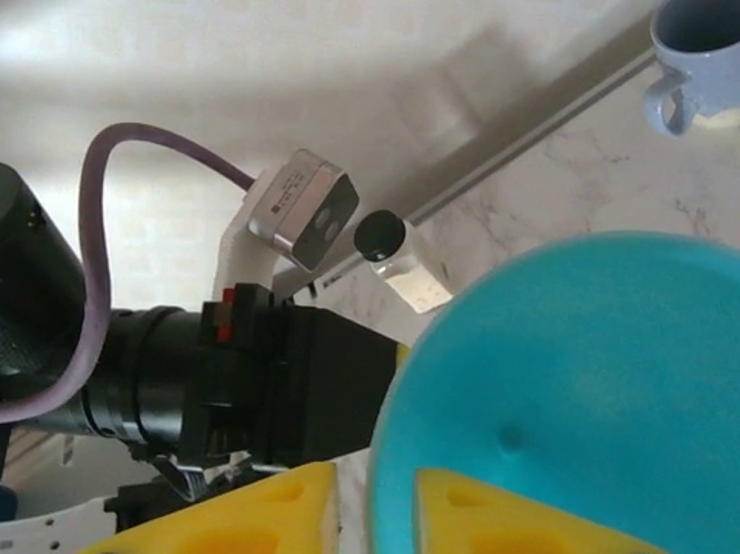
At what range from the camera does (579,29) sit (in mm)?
601

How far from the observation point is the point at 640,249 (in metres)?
0.11

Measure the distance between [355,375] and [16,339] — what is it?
121mm

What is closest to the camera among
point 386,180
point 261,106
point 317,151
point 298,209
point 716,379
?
point 716,379

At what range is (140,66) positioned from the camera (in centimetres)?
49.5

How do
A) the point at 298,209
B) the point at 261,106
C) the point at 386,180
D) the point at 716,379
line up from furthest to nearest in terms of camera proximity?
1. the point at 386,180
2. the point at 261,106
3. the point at 298,209
4. the point at 716,379

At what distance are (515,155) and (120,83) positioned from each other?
37.8 centimetres

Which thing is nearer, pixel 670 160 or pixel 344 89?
pixel 670 160

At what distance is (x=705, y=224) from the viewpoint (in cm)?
45.3

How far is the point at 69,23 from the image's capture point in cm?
45.5

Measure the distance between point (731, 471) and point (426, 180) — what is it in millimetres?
588

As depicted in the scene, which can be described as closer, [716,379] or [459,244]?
[716,379]

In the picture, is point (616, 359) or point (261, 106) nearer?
point (616, 359)

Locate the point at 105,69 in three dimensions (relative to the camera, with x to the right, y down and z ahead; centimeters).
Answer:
(-21.6, -17.0, 48.8)

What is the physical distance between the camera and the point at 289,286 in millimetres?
715

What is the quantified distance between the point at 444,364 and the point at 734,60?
0.41m

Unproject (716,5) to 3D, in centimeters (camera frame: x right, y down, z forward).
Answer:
(26.6, -20.9, 45.4)

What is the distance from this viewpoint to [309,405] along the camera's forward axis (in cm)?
22.2

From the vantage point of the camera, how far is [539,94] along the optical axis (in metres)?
0.64

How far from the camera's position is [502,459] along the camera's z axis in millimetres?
122

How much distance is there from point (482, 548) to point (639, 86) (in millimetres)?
575

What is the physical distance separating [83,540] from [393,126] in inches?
17.61

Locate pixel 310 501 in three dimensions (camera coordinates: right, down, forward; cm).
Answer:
(-0.8, 2.9, 7.8)
